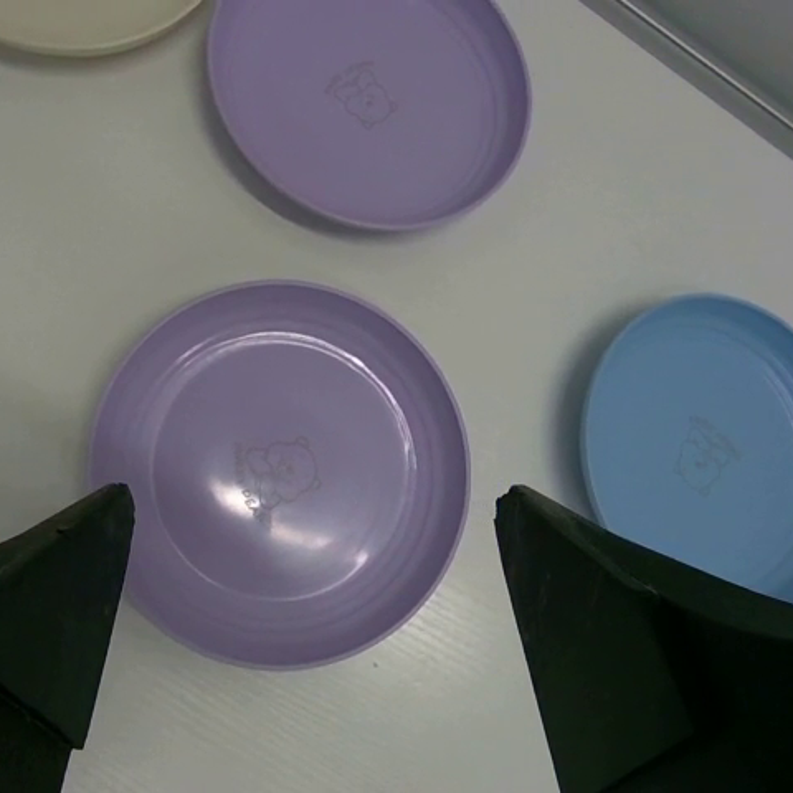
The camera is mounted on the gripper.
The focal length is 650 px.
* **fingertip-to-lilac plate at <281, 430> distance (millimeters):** 211
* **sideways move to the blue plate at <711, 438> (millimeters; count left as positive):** -254
